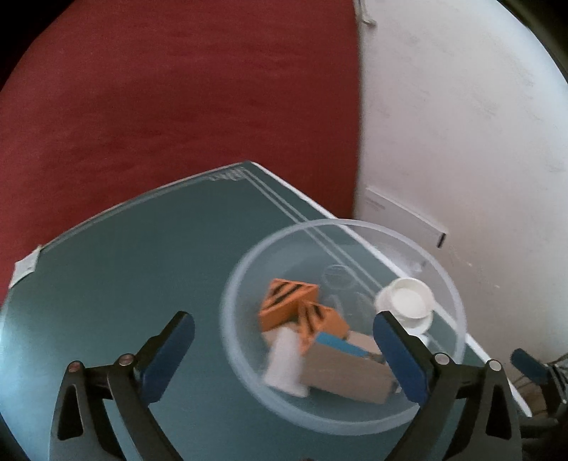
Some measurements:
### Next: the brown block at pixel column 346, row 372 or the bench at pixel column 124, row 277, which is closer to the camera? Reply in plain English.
The brown block is closest.

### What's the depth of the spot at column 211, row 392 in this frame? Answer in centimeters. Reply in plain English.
Roughly 14.9cm.

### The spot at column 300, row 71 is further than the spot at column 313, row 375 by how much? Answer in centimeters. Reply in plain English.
37.1cm, approximately.

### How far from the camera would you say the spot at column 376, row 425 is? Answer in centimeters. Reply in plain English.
It's 9.9cm away.

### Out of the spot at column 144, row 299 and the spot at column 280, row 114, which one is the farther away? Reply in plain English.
The spot at column 280, row 114, by depth.

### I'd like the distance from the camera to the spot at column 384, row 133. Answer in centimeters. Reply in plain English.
Somewhere near 67.7cm.

